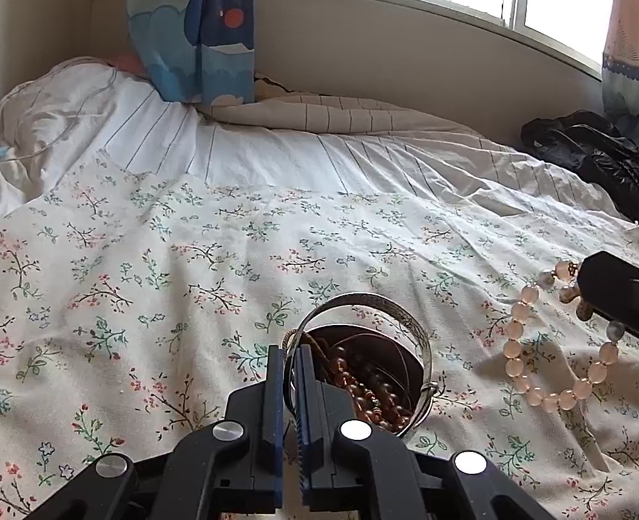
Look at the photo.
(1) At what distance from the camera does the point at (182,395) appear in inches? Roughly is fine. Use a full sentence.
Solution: From the lens, the point at (182,395) is about 9 in away.
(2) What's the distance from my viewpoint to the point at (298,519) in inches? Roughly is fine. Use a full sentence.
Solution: The distance between the lens and the point at (298,519) is 7 in.
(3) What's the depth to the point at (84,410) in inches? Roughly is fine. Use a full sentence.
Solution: The point at (84,410) appears at a camera distance of 8 in.
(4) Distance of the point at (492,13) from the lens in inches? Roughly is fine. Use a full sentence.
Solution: Looking through the camera, the point at (492,13) is about 43 in away.
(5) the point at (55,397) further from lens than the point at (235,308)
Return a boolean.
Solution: False
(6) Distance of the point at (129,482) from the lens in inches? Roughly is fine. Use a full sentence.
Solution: In camera coordinates, the point at (129,482) has a depth of 2 in.
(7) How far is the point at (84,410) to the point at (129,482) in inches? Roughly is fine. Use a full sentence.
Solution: The estimated distance from the point at (129,482) to the point at (84,410) is 7 in.
